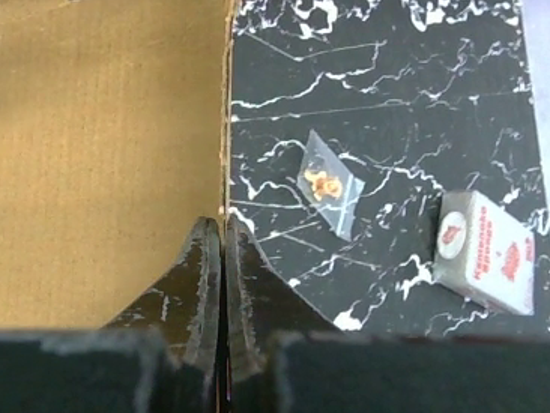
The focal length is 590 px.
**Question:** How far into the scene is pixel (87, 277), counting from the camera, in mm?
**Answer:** 187 millimetres

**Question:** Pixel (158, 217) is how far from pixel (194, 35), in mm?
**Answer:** 59 millimetres

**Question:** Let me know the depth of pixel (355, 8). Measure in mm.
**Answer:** 380 millimetres

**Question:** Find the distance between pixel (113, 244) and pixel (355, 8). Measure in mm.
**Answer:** 261 millimetres

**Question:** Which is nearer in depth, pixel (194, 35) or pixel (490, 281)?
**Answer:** pixel (194, 35)

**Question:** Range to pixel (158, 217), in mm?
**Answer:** 183 millimetres

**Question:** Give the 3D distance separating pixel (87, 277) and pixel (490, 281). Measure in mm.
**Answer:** 336 millimetres

